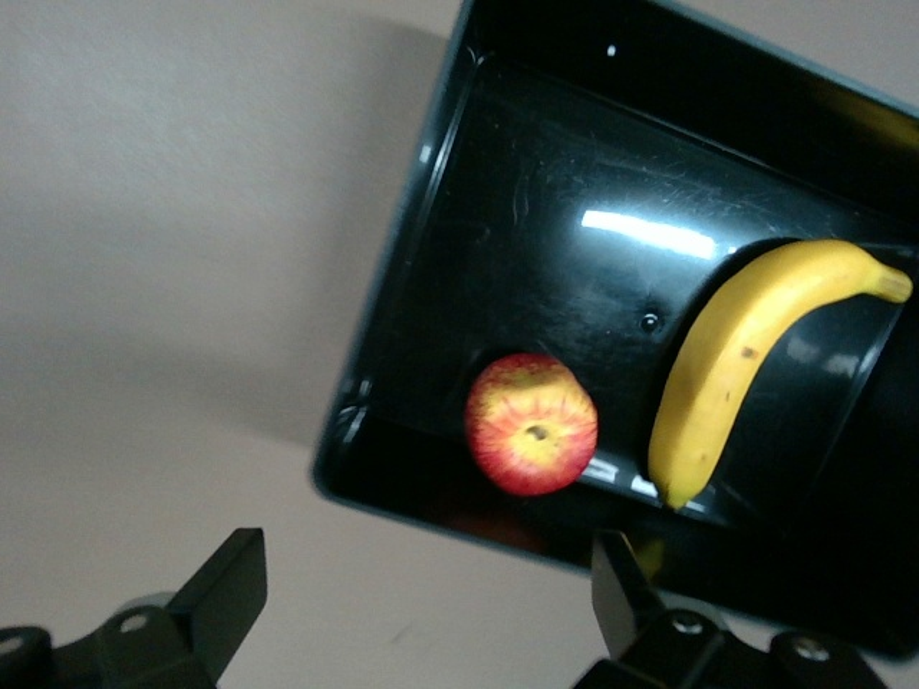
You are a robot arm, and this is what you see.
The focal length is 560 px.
Suppose the robot is aiming for the apple but is positioned above the yellow banana by mistake. To fix this, should it move left or right?

Left

When the yellow banana is pulled away from the apple, which side of the yellow banana goes last, left or right?

Left

If the items were listed from top to bottom as they appear in the image, would the apple come after the yellow banana?

Yes

